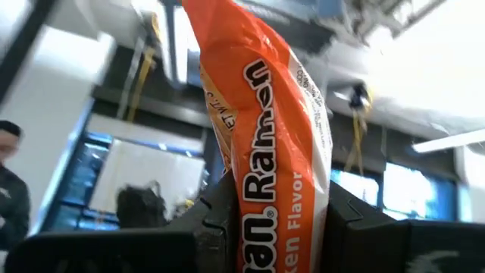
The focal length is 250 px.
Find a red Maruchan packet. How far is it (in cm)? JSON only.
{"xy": [265, 99], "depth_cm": 7.8}
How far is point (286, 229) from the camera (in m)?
0.07
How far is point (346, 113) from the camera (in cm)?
431.4
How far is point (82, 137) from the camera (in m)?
3.33
